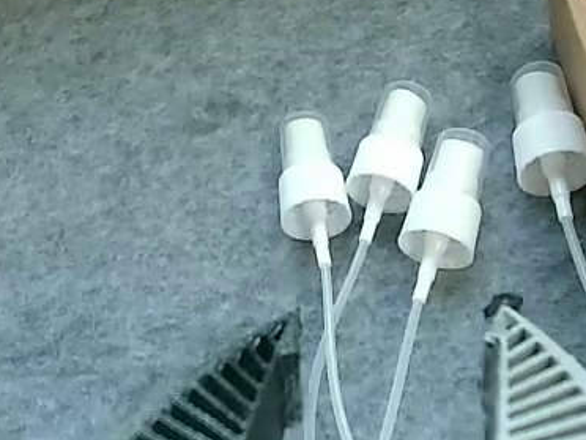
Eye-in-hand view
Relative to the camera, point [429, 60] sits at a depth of 26 cm.
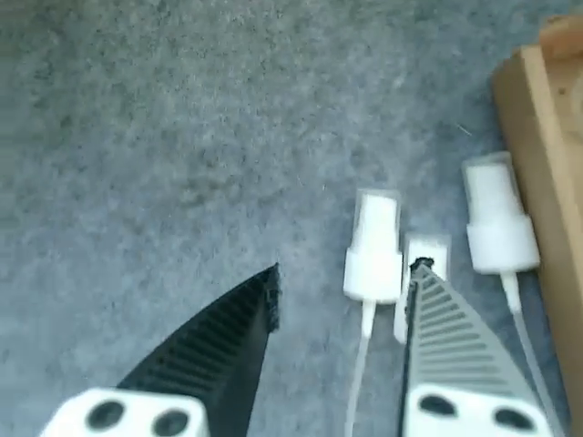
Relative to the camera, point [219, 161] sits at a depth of 18 cm.
